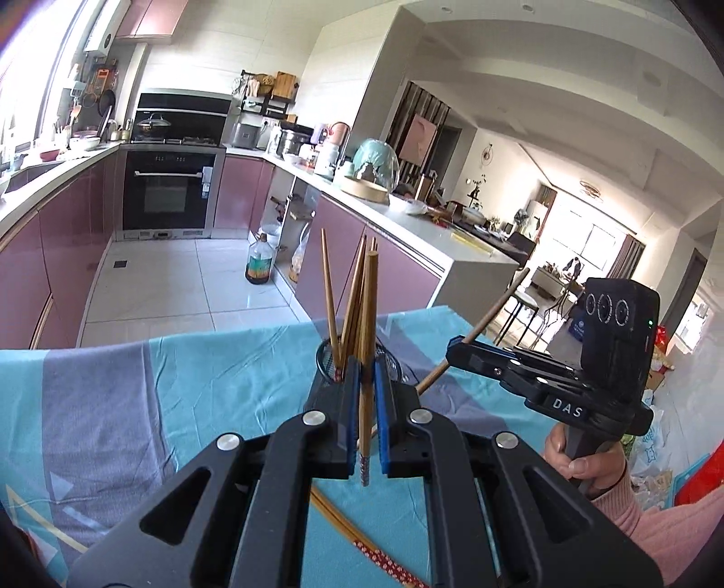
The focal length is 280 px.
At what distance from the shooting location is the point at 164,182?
1.569 metres

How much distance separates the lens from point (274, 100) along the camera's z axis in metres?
2.087

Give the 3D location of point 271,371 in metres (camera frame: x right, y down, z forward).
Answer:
(-0.116, 0.101, 0.325)

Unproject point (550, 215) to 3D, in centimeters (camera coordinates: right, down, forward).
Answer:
(407.3, -165.2, 494.5)

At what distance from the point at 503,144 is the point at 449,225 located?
4.192 meters

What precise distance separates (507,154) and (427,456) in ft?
18.270

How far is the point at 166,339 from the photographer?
0.914ft

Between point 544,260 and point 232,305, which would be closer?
point 232,305

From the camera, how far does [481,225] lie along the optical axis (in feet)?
7.172

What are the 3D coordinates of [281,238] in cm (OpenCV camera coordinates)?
(-54.2, -34.2, 175.7)

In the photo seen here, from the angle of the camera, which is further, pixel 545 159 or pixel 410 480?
pixel 545 159

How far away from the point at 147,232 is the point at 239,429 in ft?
7.303

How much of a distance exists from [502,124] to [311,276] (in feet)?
12.888

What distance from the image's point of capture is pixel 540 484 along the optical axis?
46mm

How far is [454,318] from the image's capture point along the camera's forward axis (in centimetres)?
61.9

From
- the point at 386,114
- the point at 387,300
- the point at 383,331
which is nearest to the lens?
the point at 383,331

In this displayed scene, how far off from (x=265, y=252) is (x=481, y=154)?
4021 mm

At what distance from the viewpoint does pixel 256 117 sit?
2112mm

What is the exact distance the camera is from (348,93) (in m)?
1.570

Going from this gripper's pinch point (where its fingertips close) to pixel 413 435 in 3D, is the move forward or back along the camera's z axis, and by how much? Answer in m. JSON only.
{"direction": "back", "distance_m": 0.057}

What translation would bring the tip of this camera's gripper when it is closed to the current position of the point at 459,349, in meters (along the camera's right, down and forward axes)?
(0.064, 0.005, 0.046)

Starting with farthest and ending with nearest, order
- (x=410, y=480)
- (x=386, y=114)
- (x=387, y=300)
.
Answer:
(x=386, y=114), (x=387, y=300), (x=410, y=480)

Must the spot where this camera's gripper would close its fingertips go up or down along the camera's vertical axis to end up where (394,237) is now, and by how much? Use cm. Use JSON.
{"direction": "up", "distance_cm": 21.6}

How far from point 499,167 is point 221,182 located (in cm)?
459.7

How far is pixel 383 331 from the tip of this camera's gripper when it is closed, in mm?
351

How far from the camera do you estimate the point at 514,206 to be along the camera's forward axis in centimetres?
501.7

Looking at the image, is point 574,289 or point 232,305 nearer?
point 232,305
